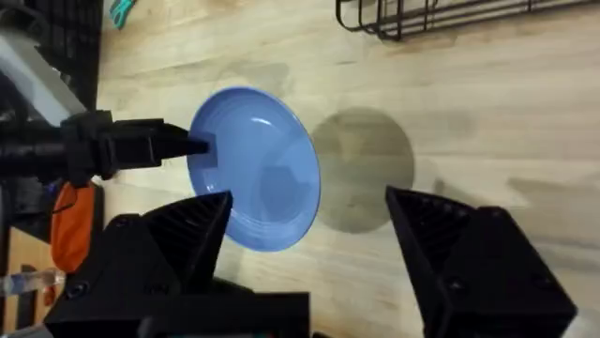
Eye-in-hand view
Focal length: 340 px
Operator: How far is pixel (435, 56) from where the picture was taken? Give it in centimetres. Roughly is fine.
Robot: 44
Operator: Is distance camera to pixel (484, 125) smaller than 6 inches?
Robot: No
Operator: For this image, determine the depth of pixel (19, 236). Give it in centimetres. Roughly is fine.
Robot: 125
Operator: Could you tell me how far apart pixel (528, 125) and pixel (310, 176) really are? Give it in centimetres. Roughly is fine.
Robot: 25
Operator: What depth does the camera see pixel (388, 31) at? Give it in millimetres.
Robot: 472
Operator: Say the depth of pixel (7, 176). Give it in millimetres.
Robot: 328
